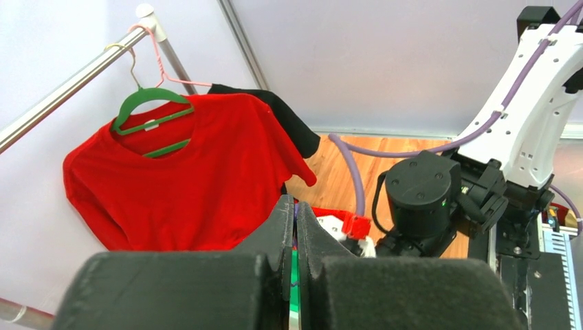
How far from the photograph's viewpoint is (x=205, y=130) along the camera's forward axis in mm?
612

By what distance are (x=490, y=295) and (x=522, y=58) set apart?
0.415 m

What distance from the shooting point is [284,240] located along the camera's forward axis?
0.296ft

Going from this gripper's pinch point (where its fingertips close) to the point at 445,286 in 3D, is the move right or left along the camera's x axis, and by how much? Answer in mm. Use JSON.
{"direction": "right", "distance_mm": 17}

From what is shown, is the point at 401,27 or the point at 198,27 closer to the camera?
the point at 401,27

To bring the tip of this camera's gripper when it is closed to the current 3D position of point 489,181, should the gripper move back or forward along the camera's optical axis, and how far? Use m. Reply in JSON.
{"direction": "forward", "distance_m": 0.161}

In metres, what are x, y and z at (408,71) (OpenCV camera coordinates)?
(0.310, -0.268, 0.823)

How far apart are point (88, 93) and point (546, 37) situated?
76.3 cm

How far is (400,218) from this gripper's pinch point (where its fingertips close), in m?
0.163

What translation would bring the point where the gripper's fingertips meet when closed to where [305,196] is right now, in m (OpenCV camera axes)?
(0.026, 0.065, 0.715)

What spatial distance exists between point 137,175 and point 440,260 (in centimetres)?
67.6

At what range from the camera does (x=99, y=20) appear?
614mm

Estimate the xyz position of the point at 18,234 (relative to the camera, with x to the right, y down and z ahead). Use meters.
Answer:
(-0.505, 0.121, 0.532)

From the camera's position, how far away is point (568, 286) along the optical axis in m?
0.521

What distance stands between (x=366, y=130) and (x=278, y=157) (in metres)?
0.457

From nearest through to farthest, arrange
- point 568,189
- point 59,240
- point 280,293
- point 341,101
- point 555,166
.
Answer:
1. point 280,293
2. point 59,240
3. point 568,189
4. point 555,166
5. point 341,101

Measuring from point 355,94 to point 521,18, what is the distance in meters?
0.610

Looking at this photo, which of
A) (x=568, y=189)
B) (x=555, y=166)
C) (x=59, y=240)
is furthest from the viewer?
(x=555, y=166)

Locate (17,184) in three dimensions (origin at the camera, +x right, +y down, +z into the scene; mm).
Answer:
(-500, 30, 525)

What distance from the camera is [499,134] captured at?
1.072 feet

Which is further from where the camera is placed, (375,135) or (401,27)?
(375,135)

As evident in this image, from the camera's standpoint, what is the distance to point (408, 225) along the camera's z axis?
0.278 m

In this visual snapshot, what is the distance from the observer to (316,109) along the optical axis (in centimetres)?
107.2

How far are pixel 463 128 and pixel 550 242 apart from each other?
409 millimetres

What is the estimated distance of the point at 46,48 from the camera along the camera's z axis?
1.784 ft

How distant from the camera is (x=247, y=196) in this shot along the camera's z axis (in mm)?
737
